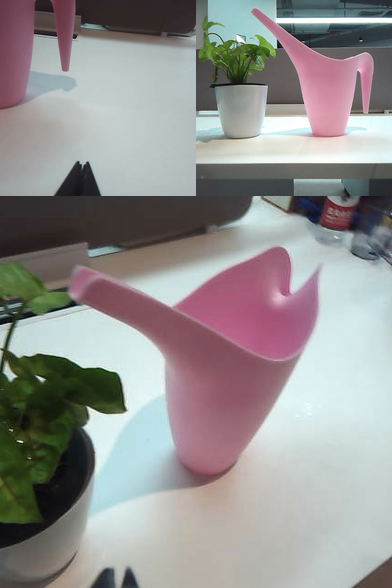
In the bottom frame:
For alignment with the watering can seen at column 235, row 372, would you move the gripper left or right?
right

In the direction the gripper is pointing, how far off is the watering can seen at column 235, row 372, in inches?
9.1

